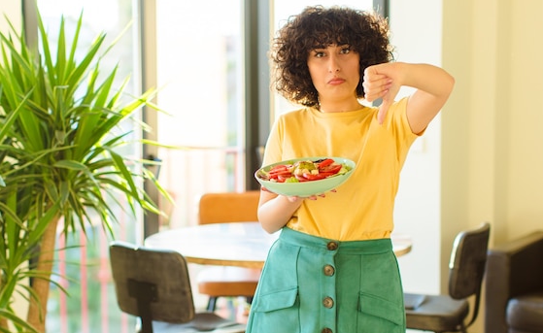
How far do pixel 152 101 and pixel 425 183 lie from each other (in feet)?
4.83

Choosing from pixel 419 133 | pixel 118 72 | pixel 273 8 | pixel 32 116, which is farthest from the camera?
pixel 273 8

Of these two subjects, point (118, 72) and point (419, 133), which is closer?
point (419, 133)

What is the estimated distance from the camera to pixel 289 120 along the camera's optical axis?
1.73 m

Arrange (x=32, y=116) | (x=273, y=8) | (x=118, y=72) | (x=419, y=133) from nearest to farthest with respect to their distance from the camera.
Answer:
(x=419, y=133) → (x=32, y=116) → (x=118, y=72) → (x=273, y=8)

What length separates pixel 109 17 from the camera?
3.62m

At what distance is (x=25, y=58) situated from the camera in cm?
232

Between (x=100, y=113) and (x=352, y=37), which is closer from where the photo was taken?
(x=352, y=37)

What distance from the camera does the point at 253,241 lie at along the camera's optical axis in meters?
3.03

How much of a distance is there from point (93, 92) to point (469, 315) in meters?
2.68

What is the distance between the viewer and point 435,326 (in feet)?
10.4

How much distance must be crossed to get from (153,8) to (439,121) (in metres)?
1.54

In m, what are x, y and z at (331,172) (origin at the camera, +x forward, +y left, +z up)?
(1.54, -0.12, -0.01)

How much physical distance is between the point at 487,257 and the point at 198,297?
5.76 feet

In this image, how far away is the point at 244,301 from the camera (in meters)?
4.20

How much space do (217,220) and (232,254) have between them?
1153 millimetres

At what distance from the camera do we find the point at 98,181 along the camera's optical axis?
2.48 m

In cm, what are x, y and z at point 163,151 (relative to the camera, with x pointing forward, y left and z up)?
(459, 63, 9)

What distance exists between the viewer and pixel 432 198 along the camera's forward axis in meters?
4.04

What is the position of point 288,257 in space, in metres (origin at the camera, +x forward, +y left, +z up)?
(1.67, -0.04, -0.19)

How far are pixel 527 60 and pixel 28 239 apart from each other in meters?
3.04

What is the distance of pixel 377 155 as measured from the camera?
5.27 feet

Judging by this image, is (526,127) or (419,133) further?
(526,127)
